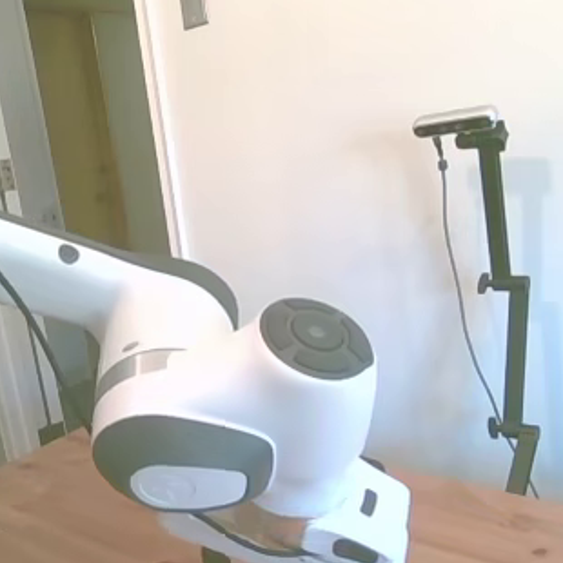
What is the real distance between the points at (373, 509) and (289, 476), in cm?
9.0
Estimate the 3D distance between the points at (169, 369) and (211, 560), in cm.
25.5
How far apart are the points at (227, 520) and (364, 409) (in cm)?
18.4
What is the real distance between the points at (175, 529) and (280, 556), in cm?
9.1
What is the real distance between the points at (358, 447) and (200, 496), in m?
0.103
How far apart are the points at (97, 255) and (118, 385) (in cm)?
10.3
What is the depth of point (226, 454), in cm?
40.9
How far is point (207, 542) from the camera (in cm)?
57.7
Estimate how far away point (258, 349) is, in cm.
40.4
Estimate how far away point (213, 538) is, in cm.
57.1
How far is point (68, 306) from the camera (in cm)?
48.9
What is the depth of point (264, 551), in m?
0.556
